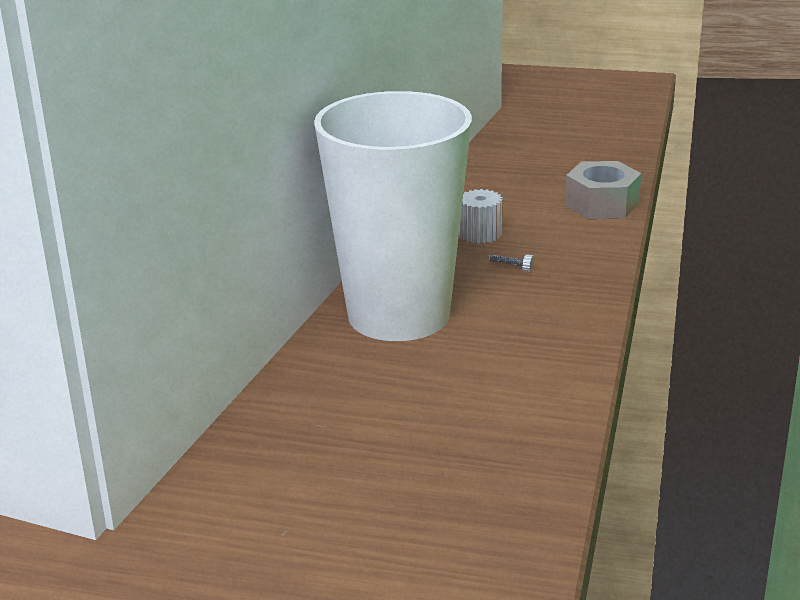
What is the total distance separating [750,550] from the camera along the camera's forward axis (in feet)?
5.945

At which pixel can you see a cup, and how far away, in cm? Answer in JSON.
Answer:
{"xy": [395, 206], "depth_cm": 60.6}

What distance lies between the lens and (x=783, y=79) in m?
3.443

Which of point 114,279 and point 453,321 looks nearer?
point 114,279

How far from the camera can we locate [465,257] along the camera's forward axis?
0.729 m

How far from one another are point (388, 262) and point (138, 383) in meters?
0.149

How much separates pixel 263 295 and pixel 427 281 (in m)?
0.080

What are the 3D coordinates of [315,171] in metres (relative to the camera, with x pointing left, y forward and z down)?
(0.042, 0.652, -0.064)

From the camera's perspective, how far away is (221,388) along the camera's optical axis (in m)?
0.595

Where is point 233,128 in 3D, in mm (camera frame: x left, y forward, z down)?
(72, 566, -74)

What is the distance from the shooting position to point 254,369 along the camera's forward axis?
24.58 inches

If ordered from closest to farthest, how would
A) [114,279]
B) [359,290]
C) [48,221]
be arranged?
[48,221]
[114,279]
[359,290]

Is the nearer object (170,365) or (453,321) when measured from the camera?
(170,365)

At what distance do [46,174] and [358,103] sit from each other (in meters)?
0.228

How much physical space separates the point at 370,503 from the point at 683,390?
5.572 ft

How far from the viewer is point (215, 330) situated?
581 millimetres

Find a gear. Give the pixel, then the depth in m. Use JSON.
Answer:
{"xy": [481, 216], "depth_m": 0.736}

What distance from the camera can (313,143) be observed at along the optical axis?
64.4 cm

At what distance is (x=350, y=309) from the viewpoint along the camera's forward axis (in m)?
0.658
